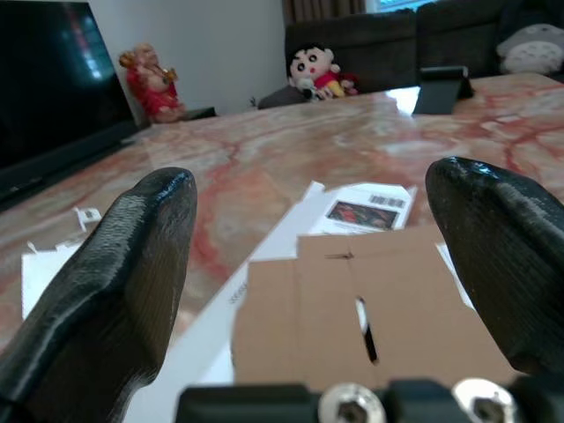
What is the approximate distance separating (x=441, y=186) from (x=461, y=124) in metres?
0.436

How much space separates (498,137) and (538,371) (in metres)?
0.420

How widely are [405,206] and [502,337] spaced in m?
0.213

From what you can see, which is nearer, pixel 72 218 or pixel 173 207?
pixel 173 207

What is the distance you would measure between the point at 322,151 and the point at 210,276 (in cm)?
26.8

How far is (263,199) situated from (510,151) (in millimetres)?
269

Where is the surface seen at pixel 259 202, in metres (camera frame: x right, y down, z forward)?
(-0.024, -0.007, 0.384)

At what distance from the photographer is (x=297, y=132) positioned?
23.63 inches

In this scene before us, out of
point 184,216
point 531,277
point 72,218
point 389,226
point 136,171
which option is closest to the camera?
point 531,277

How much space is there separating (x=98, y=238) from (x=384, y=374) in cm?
13.4

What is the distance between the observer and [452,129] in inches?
18.01

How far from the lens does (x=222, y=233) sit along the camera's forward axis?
0.337 meters

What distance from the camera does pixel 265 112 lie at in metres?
0.789

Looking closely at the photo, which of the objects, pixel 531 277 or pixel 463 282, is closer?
pixel 531 277

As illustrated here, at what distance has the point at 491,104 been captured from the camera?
0.522 metres

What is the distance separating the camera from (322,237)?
0.776 feet

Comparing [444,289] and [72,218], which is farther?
[72,218]

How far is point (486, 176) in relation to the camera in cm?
7.5

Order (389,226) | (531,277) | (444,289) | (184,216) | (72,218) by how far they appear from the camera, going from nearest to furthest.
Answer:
1. (531,277)
2. (184,216)
3. (444,289)
4. (389,226)
5. (72,218)

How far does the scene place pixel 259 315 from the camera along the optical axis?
18.2 cm

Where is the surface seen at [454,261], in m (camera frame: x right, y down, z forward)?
(0.044, 0.013, 0.089)

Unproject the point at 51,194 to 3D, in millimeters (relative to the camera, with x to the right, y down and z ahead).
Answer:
(-395, -24, 607)

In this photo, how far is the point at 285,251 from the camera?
0.256 m
